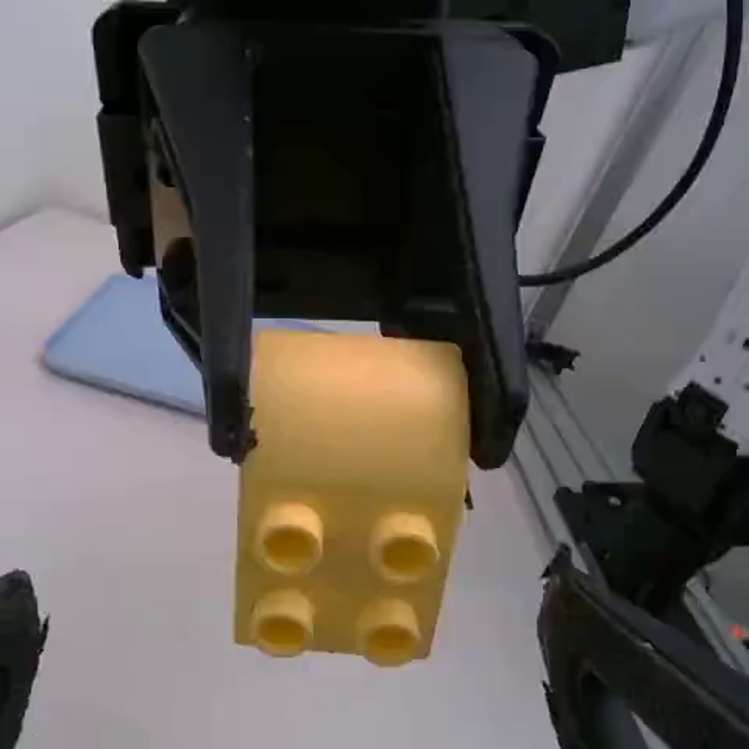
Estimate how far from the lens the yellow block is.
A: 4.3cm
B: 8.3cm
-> B
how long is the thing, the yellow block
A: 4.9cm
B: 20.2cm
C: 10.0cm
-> A
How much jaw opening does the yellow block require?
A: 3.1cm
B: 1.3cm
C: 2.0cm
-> A
